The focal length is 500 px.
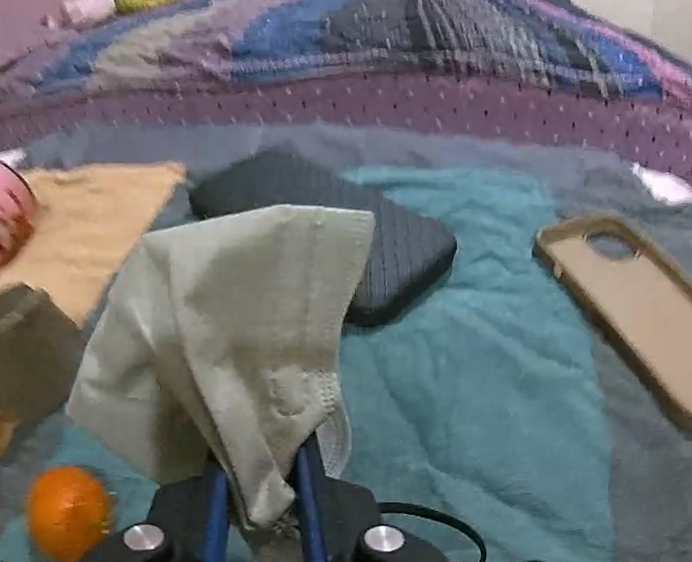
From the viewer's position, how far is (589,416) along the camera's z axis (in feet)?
0.602

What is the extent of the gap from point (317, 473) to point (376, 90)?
0.755m

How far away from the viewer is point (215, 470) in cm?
9.6

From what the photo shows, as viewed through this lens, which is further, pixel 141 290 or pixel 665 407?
pixel 665 407

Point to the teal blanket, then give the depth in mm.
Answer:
[485,397], 196 mm

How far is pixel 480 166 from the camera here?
33.8 centimetres

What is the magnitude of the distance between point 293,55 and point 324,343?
0.782 metres

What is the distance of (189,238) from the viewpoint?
10.7cm

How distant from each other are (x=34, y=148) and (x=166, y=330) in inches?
16.31

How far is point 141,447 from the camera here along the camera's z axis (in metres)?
0.115

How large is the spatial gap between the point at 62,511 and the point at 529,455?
6.57 inches

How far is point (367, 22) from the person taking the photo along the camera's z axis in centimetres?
84.7

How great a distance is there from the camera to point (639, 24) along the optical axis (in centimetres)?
167.7

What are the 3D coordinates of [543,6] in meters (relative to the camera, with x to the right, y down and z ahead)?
(0.625, -0.817, 1.264)

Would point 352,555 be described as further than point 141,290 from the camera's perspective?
No

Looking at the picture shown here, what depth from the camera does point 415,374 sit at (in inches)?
8.18

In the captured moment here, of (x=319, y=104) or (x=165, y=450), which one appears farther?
(x=319, y=104)

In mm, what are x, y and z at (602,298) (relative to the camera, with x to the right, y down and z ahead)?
(134, 7, 236)
